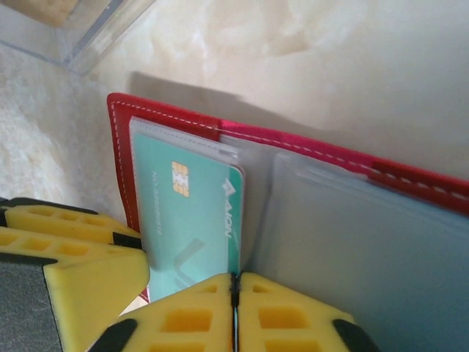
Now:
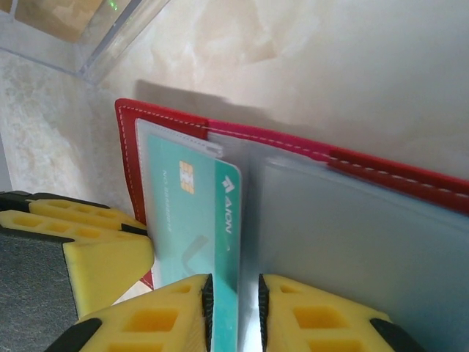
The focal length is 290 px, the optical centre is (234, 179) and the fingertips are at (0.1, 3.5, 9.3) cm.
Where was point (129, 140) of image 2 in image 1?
[122, 139]
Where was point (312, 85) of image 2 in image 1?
[355, 83]
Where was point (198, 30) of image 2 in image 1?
[211, 15]
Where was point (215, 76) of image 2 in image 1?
[231, 70]
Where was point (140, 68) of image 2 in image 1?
[137, 58]
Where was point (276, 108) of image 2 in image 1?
[307, 109]
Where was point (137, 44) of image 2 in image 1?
[134, 30]
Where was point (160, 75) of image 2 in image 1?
[162, 67]
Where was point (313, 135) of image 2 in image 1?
[352, 142]
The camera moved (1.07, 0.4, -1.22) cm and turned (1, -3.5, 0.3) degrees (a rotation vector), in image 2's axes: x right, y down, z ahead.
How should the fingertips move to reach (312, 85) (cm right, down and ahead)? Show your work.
In image 1: (355, 83)
Lens distortion: small
Without the rotation = (355, 83) rotated by (-1, 3.5, -0.3) degrees = (375, 85)
Shift in x = 375 - 312 = 63 px
Pixels from centre = 375 - 234 = 141 px
Depth = (focal length × move right - pixels from centre × move ahead) / shift = (290 × 1.07 - 141 × (-1.22)) / 63 = (310.3 - (-172.02)) / 63 = 482.32 / 63 = 7.7 cm
Right of the camera = (x - centre x) × depth / focal length = (312 - 234) × 7.7 / 290 = 2.1 cm
Down from the camera = (y - centre y) × depth / focal length = (85 - 179) × 7.7 / 290 = -2.5 cm
Offset = (right, down, depth) - fingertips = (2.1, -2.5, 7.7) - (0.1, 3.5, 9.3) = (2.0, -6.0, -1.6) cm
Between the fingers? no
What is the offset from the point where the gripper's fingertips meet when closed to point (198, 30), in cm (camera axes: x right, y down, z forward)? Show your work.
In image 1: (211, 15)
Lens distortion: small
Without the rotation = (211, 15) rotated by (-1, 3.5, -0.3) degrees = (228, 22)
Shift in x = 228 - 198 = 30 px
Pixels from centre = 228 - 234 = -6 px
Depth = (focal length × move right - pixels from centre × move ahead) / shift = (290 × 1.07 - (-6) × (-1.22)) / 30 = (310.3 - 7.32) / 30 = 302.98 / 30 = 10.1 cm
Right of the camera = (x - centre x) × depth / focal length = (198 - 234) × 10.1 / 290 = -1.3 cm
Down from the camera = (y - centre y) × depth / focal length = (30 - 179) × 10.1 / 290 = -5.2 cm
Offset = (right, down, depth) - fingertips = (-1.3, -5.2, 10.1) - (0.1, 3.5, 9.3) = (-1.4, -8.7, 0.8) cm
Between the fingers? no
